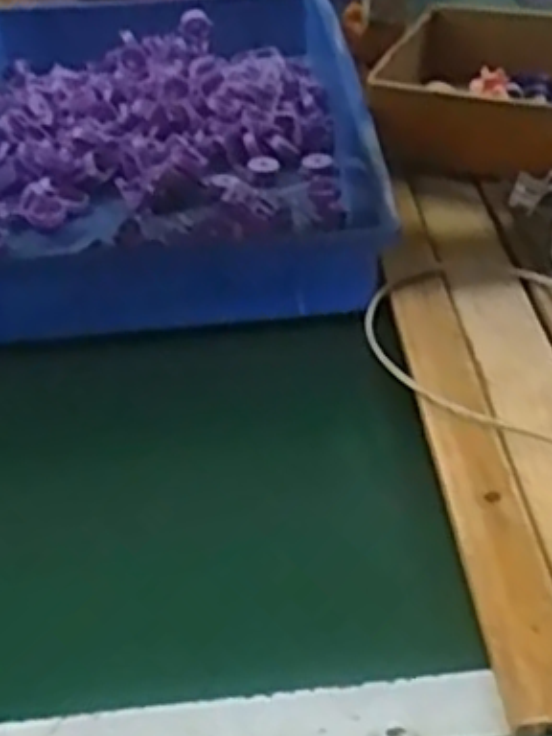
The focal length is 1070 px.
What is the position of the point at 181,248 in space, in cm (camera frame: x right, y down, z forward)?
(-6.9, -8.7, 78.8)

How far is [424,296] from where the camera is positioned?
0.773 meters

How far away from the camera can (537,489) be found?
2.018ft

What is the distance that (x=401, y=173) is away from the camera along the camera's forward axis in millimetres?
931

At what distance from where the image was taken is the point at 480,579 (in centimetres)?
56.6

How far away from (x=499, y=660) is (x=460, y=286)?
1.084 ft

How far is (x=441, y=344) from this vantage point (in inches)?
28.59

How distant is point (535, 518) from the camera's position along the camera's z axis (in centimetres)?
59.6

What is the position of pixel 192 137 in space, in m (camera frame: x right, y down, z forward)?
(-0.074, -0.204, 0.960)

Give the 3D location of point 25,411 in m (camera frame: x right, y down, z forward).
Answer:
(-0.181, 0.032, 0.772)

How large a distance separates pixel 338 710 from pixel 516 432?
0.218 meters

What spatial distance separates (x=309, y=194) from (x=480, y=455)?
0.310 m

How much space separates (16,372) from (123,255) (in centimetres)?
11.6

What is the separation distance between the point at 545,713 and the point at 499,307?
33.6 cm

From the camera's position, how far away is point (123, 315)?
2.532ft

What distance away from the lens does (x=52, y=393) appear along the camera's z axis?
77.0cm

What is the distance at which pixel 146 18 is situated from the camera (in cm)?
115.4
